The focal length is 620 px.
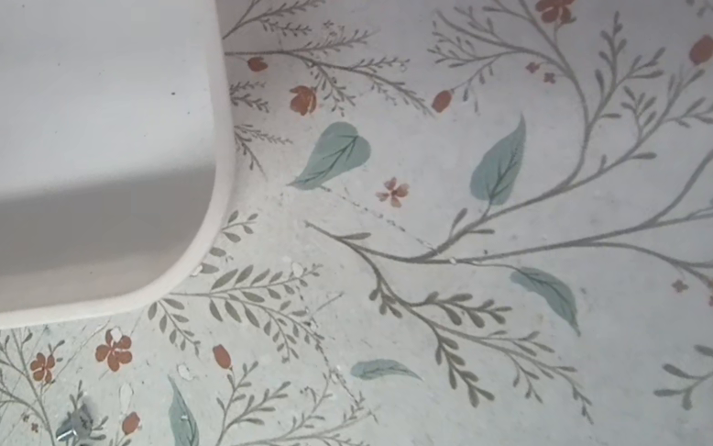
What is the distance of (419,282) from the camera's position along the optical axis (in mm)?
261

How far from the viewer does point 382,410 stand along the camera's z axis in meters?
0.260

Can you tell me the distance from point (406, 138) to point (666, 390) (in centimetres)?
11.6

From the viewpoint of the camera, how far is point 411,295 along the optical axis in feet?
0.855

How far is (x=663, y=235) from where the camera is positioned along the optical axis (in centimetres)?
26.1

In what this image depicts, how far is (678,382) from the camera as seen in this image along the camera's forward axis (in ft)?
0.856

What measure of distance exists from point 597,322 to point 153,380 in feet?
0.552

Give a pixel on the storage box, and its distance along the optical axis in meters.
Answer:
(5, 83), 0.256 meters

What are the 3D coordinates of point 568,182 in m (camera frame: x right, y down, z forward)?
(0.072, -0.015, 0.262)

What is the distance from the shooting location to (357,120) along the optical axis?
261 mm

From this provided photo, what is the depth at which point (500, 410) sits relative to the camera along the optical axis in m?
0.260

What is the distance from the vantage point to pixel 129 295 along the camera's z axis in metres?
0.193

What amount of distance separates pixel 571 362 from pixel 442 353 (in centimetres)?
4.2

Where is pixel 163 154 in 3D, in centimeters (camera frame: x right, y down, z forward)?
(-8.2, -2.7, 25.7)
